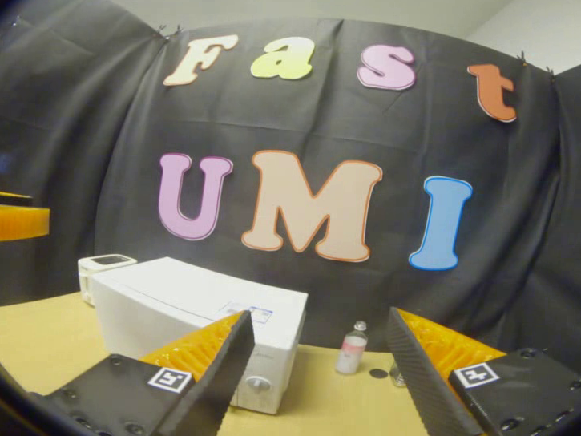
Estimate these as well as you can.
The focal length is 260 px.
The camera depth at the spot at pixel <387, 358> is 66 cm.
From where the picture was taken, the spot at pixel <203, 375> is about 8 cm away.
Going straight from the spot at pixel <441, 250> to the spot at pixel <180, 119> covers 98 cm.
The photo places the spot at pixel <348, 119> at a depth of 70 cm.
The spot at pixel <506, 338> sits 55 cm from the camera.
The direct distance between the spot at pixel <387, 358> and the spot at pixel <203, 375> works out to 79 cm.
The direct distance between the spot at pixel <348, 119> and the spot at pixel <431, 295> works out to 65 cm.
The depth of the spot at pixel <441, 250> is 64 cm.
